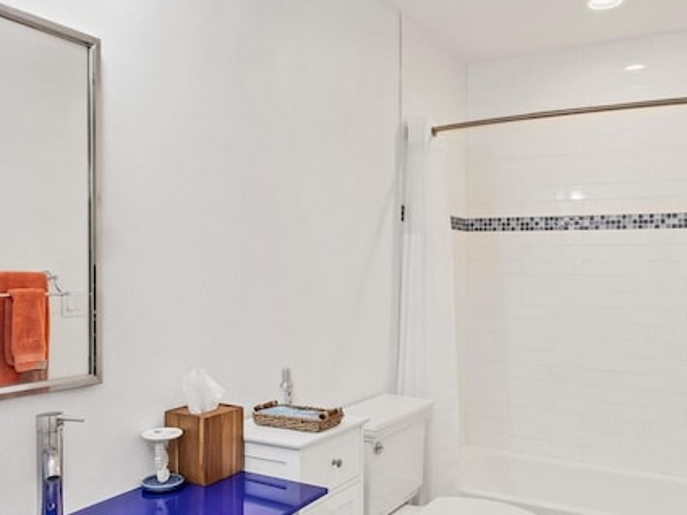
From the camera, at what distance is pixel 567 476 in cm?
345

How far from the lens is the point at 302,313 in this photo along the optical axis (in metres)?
2.46

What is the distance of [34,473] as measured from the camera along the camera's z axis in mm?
1574

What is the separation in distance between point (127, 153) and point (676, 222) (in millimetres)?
2644

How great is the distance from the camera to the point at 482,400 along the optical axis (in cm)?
375

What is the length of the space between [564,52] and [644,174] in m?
0.78

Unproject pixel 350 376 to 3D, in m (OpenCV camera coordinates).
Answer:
(0.03, 0.49, 2.74)

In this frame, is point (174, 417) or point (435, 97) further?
point (435, 97)

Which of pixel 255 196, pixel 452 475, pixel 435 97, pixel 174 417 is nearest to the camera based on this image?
pixel 174 417

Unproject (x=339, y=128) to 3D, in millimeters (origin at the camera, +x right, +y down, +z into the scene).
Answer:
(-14, -510, 2694)

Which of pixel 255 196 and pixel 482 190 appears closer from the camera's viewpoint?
pixel 255 196

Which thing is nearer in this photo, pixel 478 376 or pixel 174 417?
pixel 174 417

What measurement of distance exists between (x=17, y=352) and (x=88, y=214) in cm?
37

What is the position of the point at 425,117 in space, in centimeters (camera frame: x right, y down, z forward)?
(37, -63, 303)

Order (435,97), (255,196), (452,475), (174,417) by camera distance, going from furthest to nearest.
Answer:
(435,97)
(452,475)
(255,196)
(174,417)

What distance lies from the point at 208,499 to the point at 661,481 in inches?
97.4

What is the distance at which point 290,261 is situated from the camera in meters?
2.40

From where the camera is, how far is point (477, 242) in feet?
12.5

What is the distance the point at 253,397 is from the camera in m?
2.23

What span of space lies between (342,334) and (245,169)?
0.83 m

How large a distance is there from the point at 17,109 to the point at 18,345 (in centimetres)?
53

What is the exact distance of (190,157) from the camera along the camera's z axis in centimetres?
200

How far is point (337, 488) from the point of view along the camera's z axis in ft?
6.64
